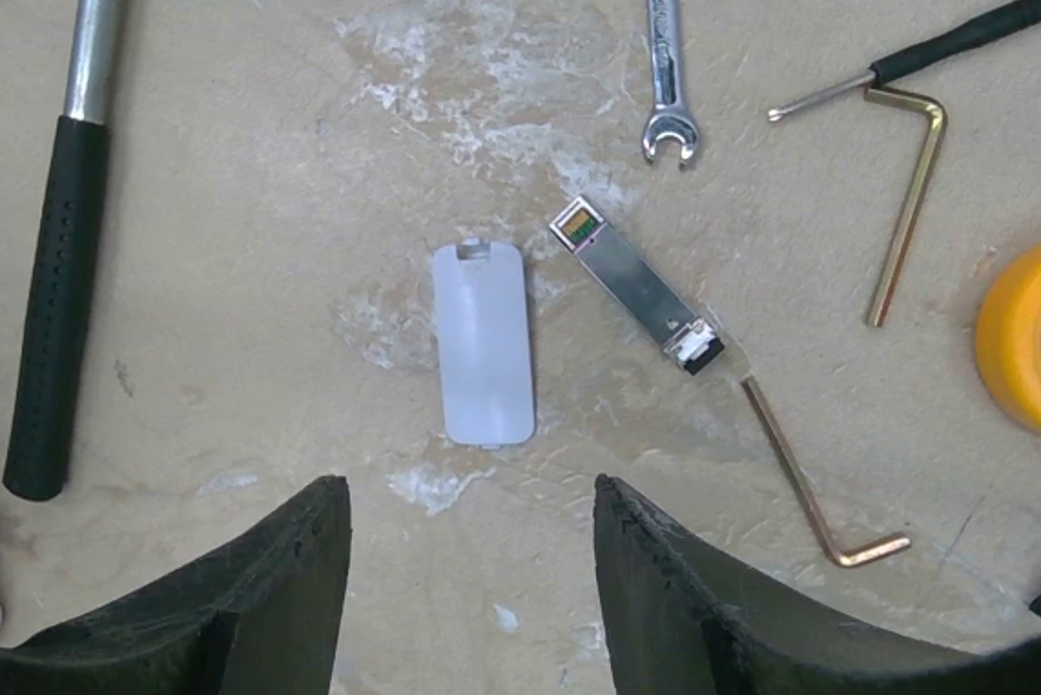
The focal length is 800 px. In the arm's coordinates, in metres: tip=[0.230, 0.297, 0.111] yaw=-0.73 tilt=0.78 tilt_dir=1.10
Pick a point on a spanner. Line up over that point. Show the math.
Spanner: at (671, 126)
Going straight down, the gripper lands at: (547, 424)
Error right in the image ≈ 0.035 m
Error up in the image ≈ 0.085 m
Image right, in the arm's axes = (cos(yaw), sin(yaw)) = (cos(-0.73), sin(-0.73)) = (0.745, -0.667)
Image up, in the arm's axes = (-sin(yaw), cos(yaw)) = (0.667, 0.745)
Move = error right × image right + error up × image up = 0.035 × (0.745, -0.667) + 0.085 × (0.667, 0.745) = (0.083, 0.040) m
Target = tip + move = (0.230, 0.297) + (0.083, 0.040) = (0.313, 0.337) m
Distance to move = √(0.083² + 0.040²) = 0.092 m
Already lined up (within 0.02 m)? 0.092 ≥ 0.02, so no
